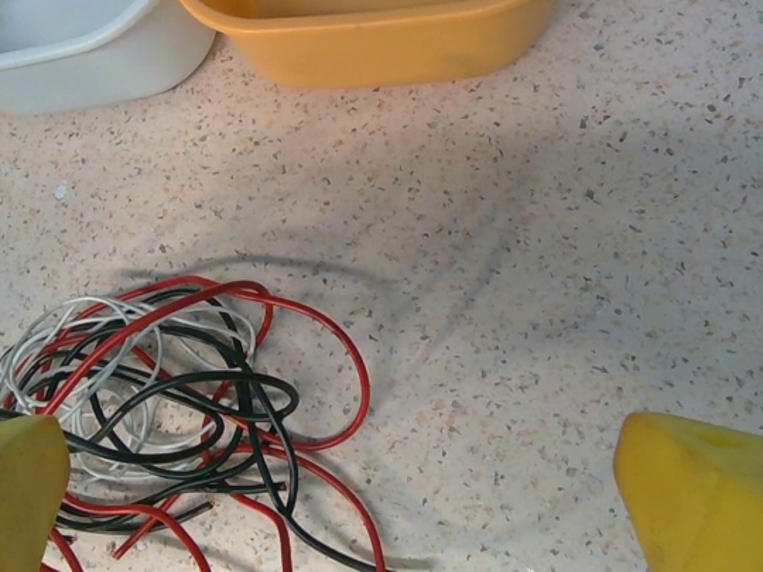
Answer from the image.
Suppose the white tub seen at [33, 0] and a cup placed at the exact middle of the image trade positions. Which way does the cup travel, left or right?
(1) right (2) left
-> (2)
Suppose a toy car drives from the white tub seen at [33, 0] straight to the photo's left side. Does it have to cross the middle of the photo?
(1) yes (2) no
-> (2)
